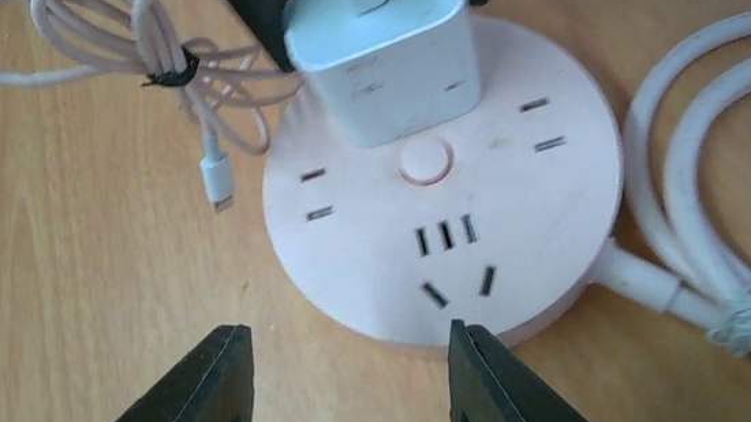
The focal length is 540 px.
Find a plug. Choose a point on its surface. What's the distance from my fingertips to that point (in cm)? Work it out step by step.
Where the fingertips would meet: pixel (349, 354), depth ≈ 9.5 cm
Plug: pixel (384, 45), depth ≈ 11.9 cm
Forward = object depth − fingertip depth = 11.9 − 9.5 = 2.4 cm
Right of the fingertips ≈ 0.8 cm
Down from the fingertips ≈ -6.0 cm
Straight-line distance = √(forward² + right² + down²) = √(2.4² + 0.8² + (-6.0)²) = 6.5 cm
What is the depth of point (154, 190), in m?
0.215
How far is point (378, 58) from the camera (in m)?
0.122
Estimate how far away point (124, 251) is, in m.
0.207
